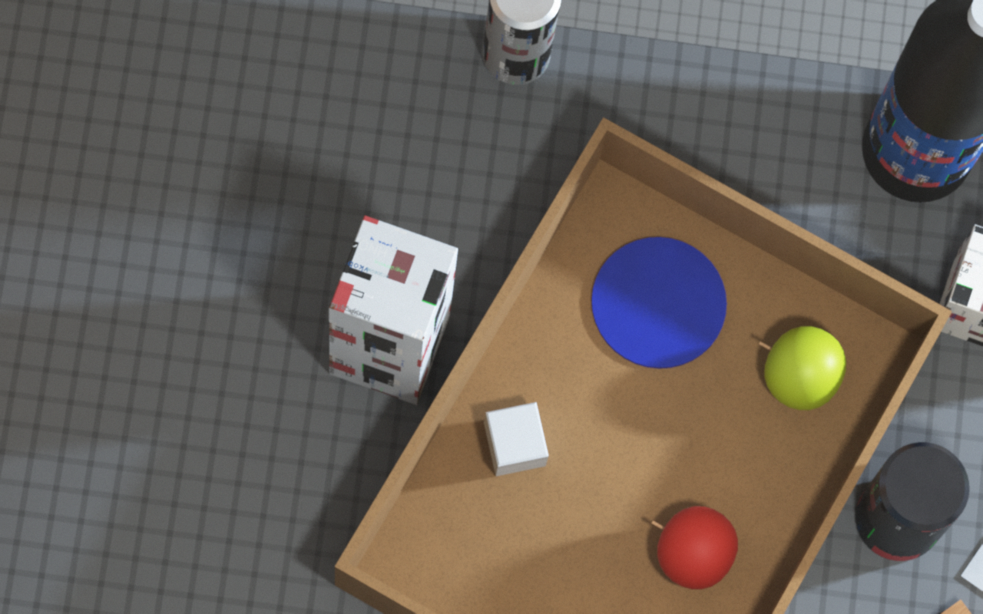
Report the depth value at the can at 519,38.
about 2.51 m
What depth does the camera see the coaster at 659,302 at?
about 2.57 m
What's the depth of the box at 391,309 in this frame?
about 2.36 m
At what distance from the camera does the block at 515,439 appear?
about 2.50 m
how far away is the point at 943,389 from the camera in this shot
about 2.57 m
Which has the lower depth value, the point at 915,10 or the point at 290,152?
the point at 290,152
